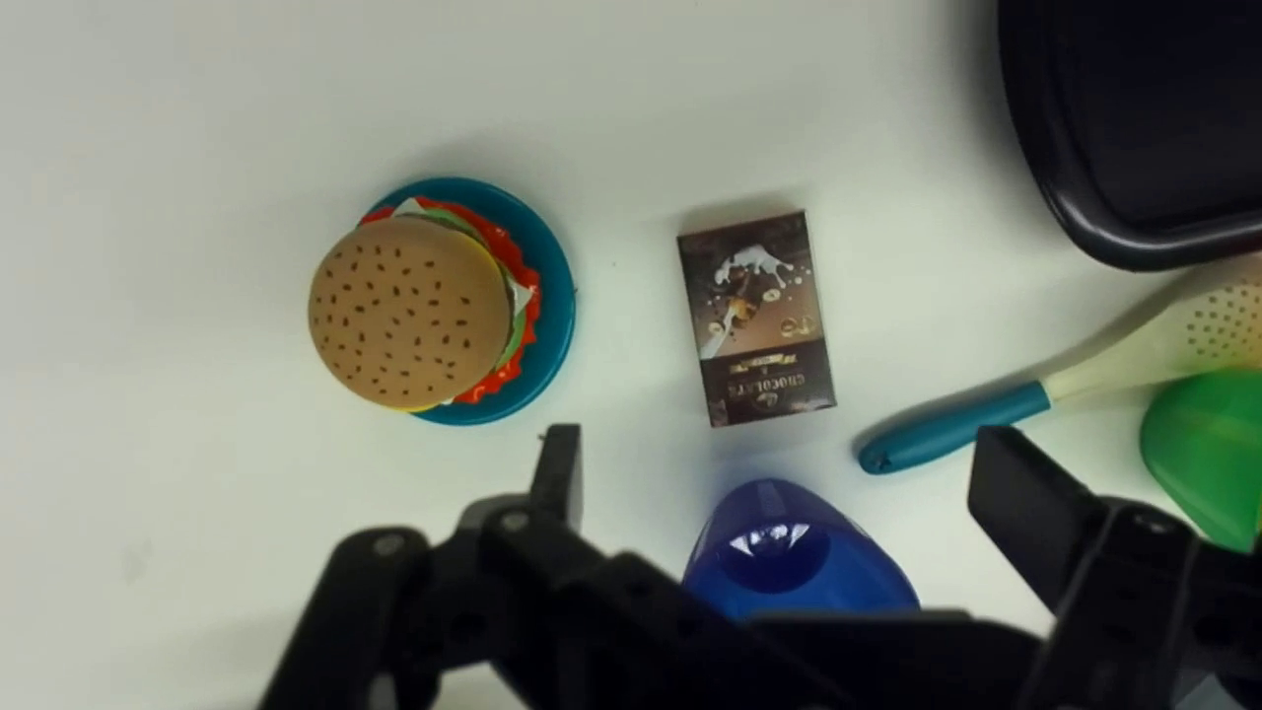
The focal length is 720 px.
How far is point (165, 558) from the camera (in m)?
0.330
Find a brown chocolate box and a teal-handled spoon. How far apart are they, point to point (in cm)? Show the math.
Brown chocolate box: at (758, 321), depth ≈ 27.0 cm
Teal-handled spoon: at (957, 430), depth ≈ 27.8 cm
Gap in the image plane ≈ 8.8 cm
Depth gap = 27.8 - 27.0 = 0.8 cm
Straight-line distance = √(gap in the image plane² + depth gap²) = √(8.8² + 0.8²) = 8.8 cm
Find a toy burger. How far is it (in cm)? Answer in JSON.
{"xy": [408, 311], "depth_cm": 23.0}
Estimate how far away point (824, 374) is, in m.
0.271
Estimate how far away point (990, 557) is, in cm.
29.7
